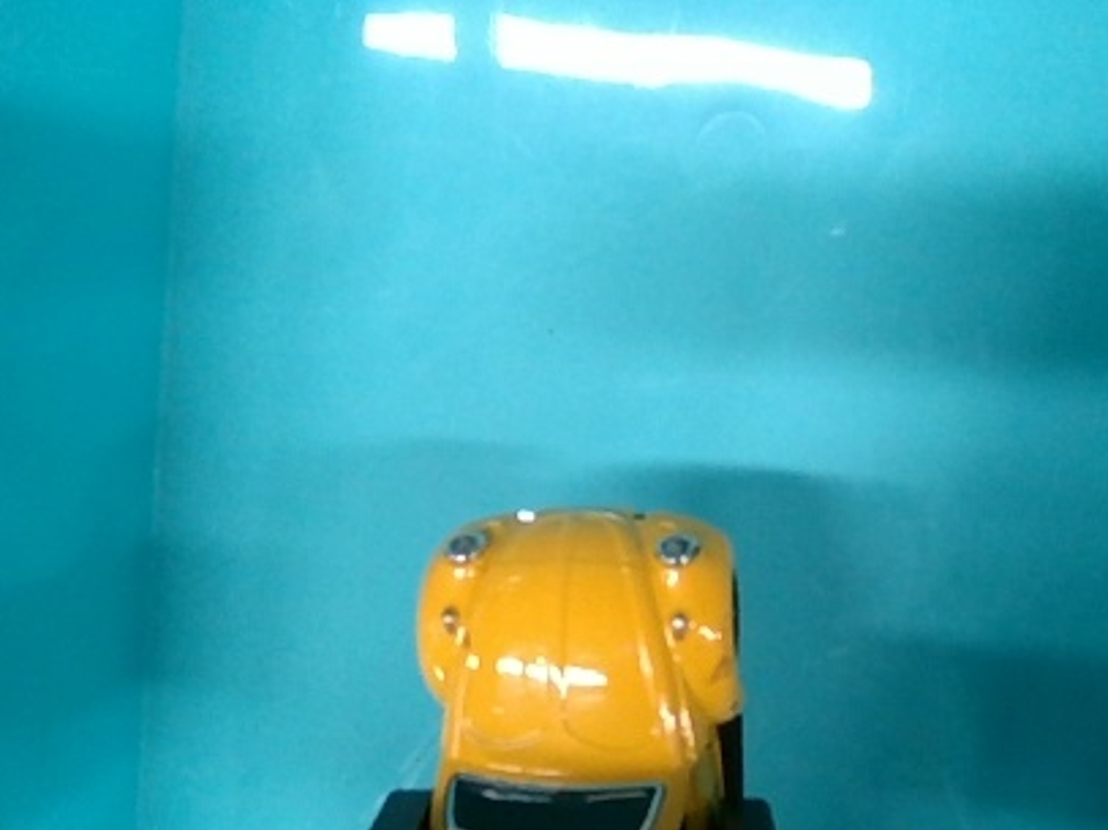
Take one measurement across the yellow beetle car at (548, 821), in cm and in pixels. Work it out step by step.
Actual size ~ 3.8 cm
Opposite edges: (431, 821), (714, 821)
Size in pixels = 714 - 431 = 283 px
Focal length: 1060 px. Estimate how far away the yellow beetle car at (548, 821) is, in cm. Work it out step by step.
Depth = focal length * actual size / size in pixels = 1060 * 3.8 / 283 = 14.2 cm
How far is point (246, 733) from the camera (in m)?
0.257
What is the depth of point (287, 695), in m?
0.252
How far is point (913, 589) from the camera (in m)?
0.213
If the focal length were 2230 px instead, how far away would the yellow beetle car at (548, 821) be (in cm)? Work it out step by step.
Depth = focal length * actual size / size in pixels = 2230 * 3.8 / 283 = 29.9 cm
